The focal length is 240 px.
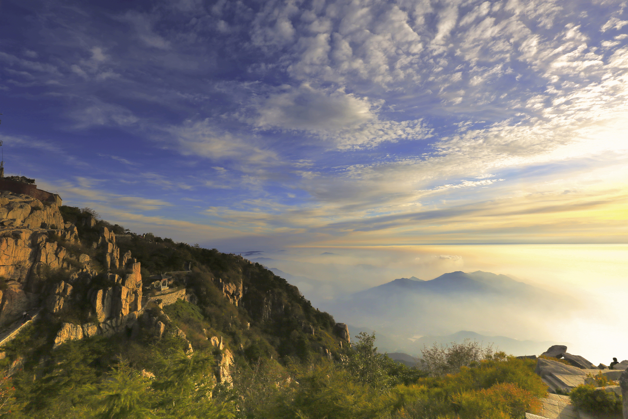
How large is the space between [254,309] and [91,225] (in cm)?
4197

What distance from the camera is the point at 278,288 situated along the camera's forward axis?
7631 cm

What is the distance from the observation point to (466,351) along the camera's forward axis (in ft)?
138

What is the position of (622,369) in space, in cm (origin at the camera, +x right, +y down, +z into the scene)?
(4096, 2119, 3216)

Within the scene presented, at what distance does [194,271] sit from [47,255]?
91.1ft

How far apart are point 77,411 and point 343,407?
77.4ft

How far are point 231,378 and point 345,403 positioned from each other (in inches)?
1184

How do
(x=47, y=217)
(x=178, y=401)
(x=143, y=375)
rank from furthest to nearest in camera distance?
1. (x=47, y=217)
2. (x=143, y=375)
3. (x=178, y=401)

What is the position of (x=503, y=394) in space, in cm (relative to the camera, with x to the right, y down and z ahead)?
(1332, 1296, 1700)

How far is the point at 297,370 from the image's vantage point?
67.7 ft

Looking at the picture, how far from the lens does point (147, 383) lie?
1480 cm

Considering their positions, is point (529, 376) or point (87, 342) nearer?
point (529, 376)

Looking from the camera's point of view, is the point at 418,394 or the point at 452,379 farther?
the point at 452,379

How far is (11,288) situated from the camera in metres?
30.0

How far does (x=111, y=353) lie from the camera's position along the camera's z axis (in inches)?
1241

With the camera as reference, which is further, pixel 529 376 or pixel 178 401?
pixel 529 376

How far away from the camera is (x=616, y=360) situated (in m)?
36.2

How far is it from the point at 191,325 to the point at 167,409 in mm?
35555

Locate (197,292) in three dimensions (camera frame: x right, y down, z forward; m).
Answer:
(-26.48, 18.85, 55.25)

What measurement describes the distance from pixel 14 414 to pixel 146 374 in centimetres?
1246

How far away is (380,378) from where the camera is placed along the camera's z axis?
28469 millimetres

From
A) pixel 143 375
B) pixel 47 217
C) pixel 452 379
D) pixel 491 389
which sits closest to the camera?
pixel 491 389

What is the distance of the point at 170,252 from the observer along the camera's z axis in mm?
63906
